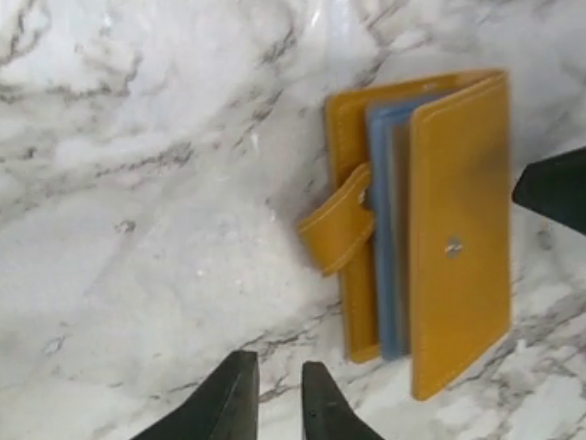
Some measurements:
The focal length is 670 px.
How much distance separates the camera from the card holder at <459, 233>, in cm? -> 23 cm.
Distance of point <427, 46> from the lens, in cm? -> 25 cm.
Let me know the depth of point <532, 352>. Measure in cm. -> 31 cm.
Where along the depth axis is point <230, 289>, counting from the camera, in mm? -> 231 mm.
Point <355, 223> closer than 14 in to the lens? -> Yes.
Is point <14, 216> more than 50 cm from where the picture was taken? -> No.
